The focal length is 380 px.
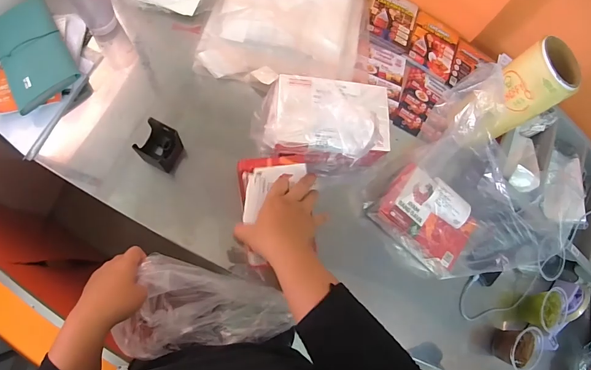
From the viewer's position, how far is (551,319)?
60.9 centimetres

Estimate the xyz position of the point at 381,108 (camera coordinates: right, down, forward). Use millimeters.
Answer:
(139, -120, 583)

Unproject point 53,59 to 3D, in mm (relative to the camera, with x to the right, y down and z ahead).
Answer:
(-453, -247, 582)

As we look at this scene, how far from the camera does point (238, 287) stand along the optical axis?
1.796 feet

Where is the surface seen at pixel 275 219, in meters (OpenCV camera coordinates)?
(-0.028, 0.047, 0.526)

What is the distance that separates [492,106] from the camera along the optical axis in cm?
40.5

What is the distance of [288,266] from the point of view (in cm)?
47.9

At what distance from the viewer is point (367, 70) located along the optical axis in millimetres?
714

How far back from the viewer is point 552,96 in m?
0.473

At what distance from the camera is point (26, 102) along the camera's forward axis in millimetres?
558

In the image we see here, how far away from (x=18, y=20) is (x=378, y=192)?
81.6 centimetres

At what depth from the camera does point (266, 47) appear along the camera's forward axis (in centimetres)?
69.5

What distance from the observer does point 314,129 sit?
1.800ft
